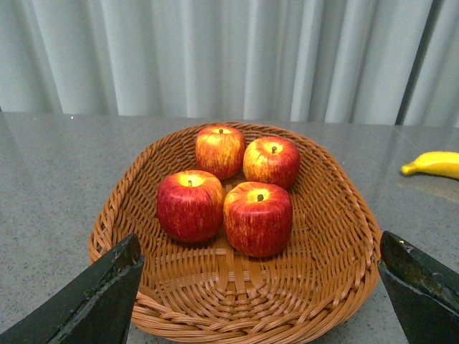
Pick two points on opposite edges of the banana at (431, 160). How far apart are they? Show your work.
Physical span ≈ 3.4 cm
Edge pixels: (430, 173), (432, 152)
Span in the image = √((432 − 430)² + (173 − 152)²) = 21 px
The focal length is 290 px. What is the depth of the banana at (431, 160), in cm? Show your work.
Distance from the camera = focal length × physical span / span in the image = 290 × 3.4 / 21 = 47.0 cm
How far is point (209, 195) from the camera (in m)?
0.26
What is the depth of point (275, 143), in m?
0.35
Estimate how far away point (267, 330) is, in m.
0.16
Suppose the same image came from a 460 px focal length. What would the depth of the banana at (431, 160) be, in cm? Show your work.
Distance from the camera = focal length × physical span / span in the image = 460 × 3.4 / 21 = 74.5 cm
